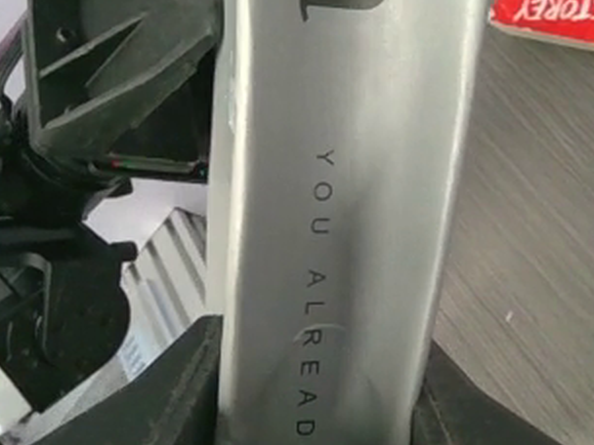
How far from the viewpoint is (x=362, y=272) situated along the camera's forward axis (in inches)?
4.12

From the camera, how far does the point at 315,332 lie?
0.346 ft

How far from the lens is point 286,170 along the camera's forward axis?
10.2 cm

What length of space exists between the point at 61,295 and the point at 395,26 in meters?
0.301

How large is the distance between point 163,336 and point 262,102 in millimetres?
671

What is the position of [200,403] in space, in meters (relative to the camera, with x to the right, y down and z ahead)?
(-0.012, 0.023, 0.108)

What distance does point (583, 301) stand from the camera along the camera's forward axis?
492mm

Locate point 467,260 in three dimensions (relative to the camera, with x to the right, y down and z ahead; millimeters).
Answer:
(113, 25, 555)

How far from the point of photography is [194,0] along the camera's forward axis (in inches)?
9.24

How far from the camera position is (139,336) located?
0.774m

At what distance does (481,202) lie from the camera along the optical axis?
1.836 ft

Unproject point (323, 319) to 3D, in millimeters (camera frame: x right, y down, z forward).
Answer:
(3, 12, 105)

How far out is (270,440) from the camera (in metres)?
0.106

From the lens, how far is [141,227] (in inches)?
31.14

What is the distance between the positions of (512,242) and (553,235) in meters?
0.029
